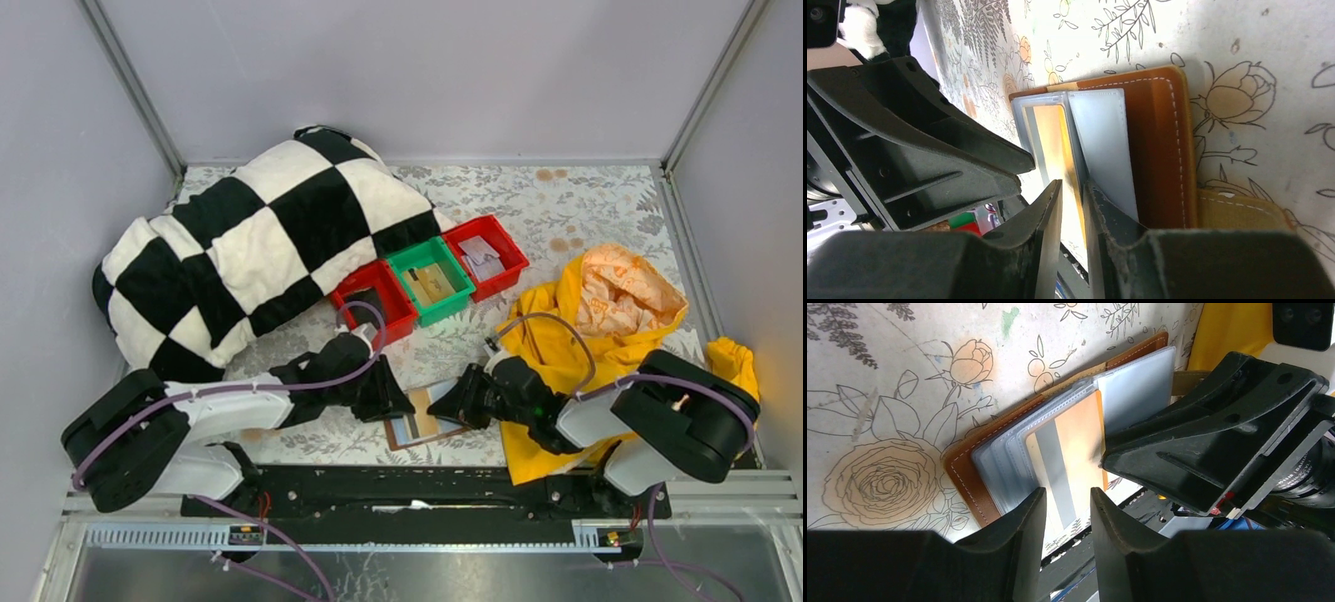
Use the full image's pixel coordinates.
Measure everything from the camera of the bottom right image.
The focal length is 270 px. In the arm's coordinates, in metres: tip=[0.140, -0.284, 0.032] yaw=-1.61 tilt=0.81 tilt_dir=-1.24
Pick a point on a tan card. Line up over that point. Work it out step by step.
Tan card: at (1081, 446)
Where the gripper would land: (1056, 480)
Offset right in the image: about 0.020 m
Offset up in the image: about 0.015 m
Image right, in the arm's axes = (cos(yaw), sin(yaw)) = (cos(-1.61), sin(-1.61)) = (-0.039, -0.999)
Image up, in the arm's axes = (-sin(yaw), cos(yaw)) = (0.999, -0.039)
Move = offset right * image right + offset up * image up = 0.020 * (-0.039, -0.999) + 0.015 * (0.999, -0.039) = (0.014, -0.021) m
New position = tip + move = (0.140, -0.284) + (0.014, -0.021) = (0.154, -0.305) m
Length of the move = sqrt(0.014^2 + (-0.021)^2) = 0.025 m
Lined up to begin with (within 0.02 m)? 0.025 >= 0.02, so no
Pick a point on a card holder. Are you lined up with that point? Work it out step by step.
Card holder: at (970, 474)
Where the gripper would land: (1056, 480)
Offset right in the image: about -0.043 m
Offset up in the image: about 0.023 m
Image right, in the arm's axes = (cos(yaw), sin(yaw)) = (cos(-1.61), sin(-1.61)) = (-0.039, -0.999)
Image up, in the arm's axes = (-sin(yaw), cos(yaw)) = (0.999, -0.039)
Move = offset right * image right + offset up * image up = -0.043 * (-0.039, -0.999) + 0.023 * (0.999, -0.039) = (0.025, 0.042) m
New position = tip + move = (0.140, -0.284) + (0.025, 0.042) = (0.165, -0.242) m
Length of the move = sqrt(0.025^2 + 0.042^2) = 0.049 m
Lined up (within 0.02 m)? 0.049 >= 0.02, so no
